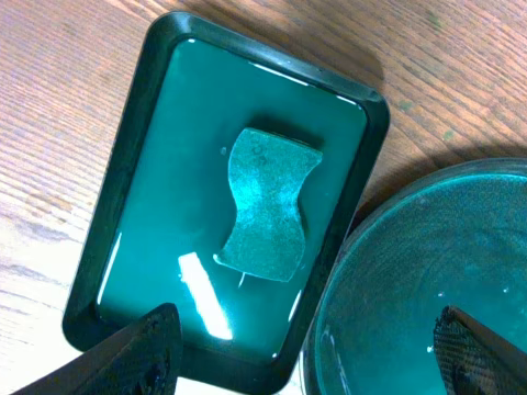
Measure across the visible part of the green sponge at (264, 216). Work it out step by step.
Real size: about 11.6 cm
Edges: (253, 275), (279, 136)
Size in the image = sqrt((279 - 253)^2 + (275 - 136)^2) = 141 px
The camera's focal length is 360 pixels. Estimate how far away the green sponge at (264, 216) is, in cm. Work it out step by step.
Distance from the camera = focal length * real size / size in the image = 360 * 11.6 / 141 = 29.6 cm
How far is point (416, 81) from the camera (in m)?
0.315
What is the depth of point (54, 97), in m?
0.286
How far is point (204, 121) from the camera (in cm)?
29.9
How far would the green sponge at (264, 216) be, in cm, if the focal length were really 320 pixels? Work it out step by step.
Distance from the camera = focal length * real size / size in the image = 320 * 11.6 / 141 = 26.3 cm
